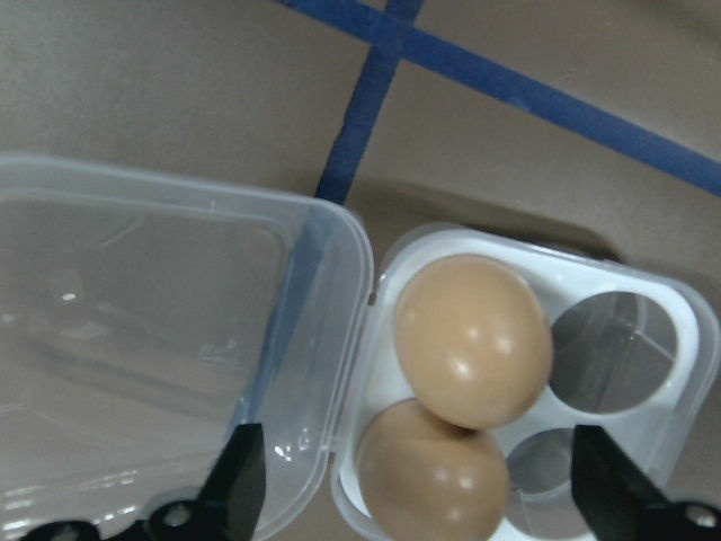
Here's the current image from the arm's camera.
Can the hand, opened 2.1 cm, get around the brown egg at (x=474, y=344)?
no
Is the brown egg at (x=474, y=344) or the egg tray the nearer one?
the brown egg
